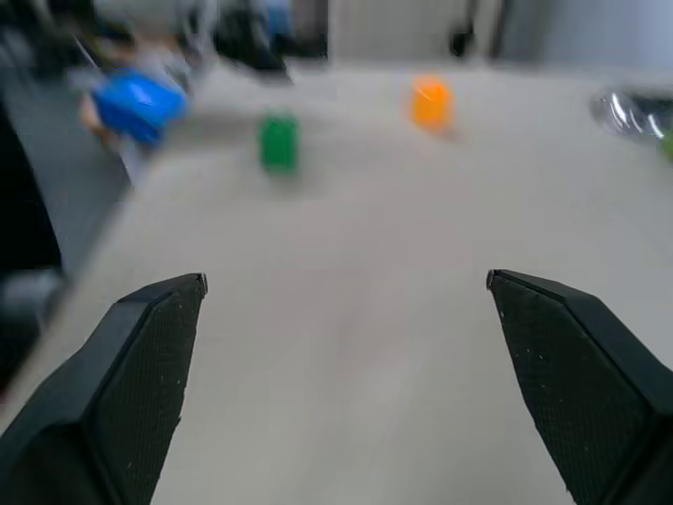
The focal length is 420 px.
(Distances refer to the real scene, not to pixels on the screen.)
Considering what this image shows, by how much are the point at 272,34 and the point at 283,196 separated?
6.01 inches

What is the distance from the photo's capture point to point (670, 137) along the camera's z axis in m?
0.43

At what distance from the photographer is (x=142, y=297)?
0.08 meters

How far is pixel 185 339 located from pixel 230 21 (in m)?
0.35

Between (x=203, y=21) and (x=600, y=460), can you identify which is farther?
(x=203, y=21)

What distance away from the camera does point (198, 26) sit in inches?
14.26

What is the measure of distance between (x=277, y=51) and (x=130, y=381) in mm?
373

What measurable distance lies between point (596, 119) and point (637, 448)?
1.773ft

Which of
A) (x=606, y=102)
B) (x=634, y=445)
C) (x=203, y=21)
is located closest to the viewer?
(x=634, y=445)

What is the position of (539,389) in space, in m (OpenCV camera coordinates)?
(0.041, 0.027, 0.080)

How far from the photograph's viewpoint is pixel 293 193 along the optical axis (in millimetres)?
346

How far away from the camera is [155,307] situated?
0.242 ft

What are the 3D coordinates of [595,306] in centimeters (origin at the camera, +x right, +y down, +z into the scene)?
(4.7, 1.0, 7.2)

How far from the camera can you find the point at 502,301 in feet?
0.32

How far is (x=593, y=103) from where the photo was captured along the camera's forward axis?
0.52m

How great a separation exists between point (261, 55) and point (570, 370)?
1.234 feet

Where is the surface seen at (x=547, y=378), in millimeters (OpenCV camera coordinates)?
(41, 24, 77)

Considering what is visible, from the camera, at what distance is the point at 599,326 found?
6.8 cm

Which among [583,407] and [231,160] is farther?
[231,160]

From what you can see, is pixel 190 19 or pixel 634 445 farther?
pixel 190 19

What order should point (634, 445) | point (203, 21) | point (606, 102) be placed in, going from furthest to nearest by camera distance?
point (606, 102) > point (203, 21) > point (634, 445)

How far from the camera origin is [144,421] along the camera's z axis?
0.07 m

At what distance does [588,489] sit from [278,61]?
0.39 metres
